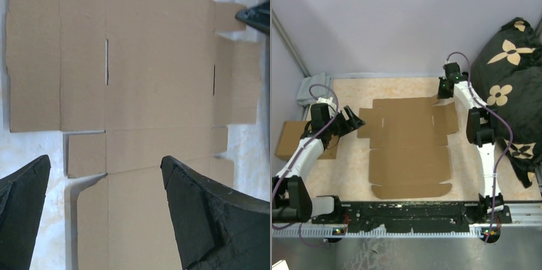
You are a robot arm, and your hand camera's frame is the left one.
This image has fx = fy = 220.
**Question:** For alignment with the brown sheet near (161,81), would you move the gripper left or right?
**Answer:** Right.

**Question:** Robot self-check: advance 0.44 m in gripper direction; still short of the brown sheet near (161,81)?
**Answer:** No.

